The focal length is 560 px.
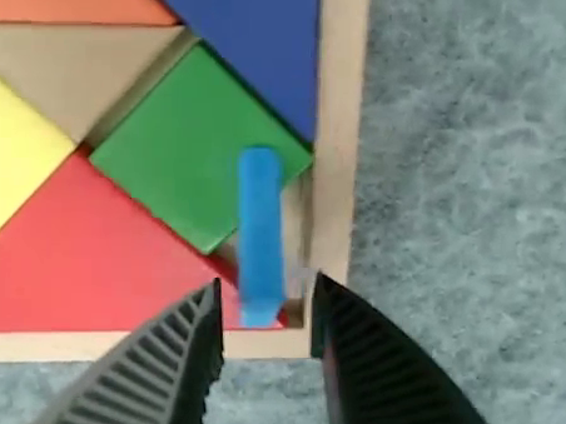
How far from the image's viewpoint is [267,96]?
122mm

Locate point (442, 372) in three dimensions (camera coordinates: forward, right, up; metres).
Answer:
(0.094, 0.027, -0.027)

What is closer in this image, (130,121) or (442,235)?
(130,121)

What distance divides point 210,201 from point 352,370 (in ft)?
0.18

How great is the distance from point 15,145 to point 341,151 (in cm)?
7.1

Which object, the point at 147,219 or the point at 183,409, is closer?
the point at 183,409

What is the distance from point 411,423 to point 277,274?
42 mm

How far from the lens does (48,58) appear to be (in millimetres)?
117

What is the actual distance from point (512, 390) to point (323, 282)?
9.4cm

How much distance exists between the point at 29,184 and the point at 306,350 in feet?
0.27

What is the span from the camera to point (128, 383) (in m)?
0.09

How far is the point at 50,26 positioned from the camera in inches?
4.50

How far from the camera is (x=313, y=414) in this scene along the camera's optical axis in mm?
176

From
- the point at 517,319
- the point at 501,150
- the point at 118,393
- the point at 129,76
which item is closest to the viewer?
the point at 118,393

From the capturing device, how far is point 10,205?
0.13 meters

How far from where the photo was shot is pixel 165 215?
0.435ft

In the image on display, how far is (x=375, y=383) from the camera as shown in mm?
93

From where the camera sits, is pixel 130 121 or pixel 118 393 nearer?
pixel 118 393

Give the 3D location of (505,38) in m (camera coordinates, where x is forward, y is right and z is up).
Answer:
(0.128, 0.050, 0.039)

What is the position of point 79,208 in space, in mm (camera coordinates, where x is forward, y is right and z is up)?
(131, -47, 1)

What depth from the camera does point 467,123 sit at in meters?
0.14

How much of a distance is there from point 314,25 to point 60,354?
0.11 meters

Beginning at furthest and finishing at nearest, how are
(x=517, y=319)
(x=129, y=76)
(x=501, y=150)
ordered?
(x=517, y=319)
(x=501, y=150)
(x=129, y=76)
